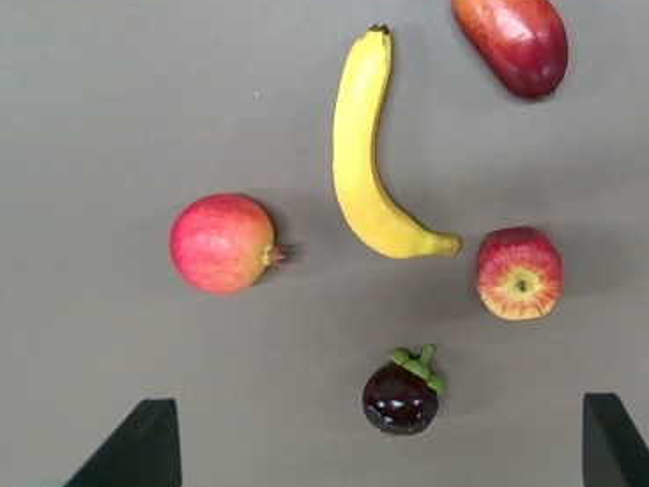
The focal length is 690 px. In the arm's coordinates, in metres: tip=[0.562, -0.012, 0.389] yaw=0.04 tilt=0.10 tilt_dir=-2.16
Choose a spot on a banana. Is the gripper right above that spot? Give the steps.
Banana: at (377, 220)
Spot straight below the gripper: (443, 148)
Error right in the picture ≈ -0.050 m
Error up in the picture ≈ -0.050 m
Picture right, in the arm's axes = (cos(yaw), sin(yaw)) = (cos(0.04), sin(0.04)) = (0.999, 0.040)
Picture up, in the arm's axes = (-sin(yaw), cos(yaw)) = (-0.040, 0.999)
Move = error right * picture right + error up * picture up = -0.050 * (0.999, 0.040) + (-0.050) * (-0.040, 0.999) = (-0.048, -0.052) m
New position = tip + move = (0.562, -0.012) + (-0.048, -0.052) = (0.514, -0.064) m
Distance to move = sqrt((-0.048)^2 + (-0.052)^2) = 0.071 m
Lined up (within 0.02 m)? 0.071 >= 0.02, so no
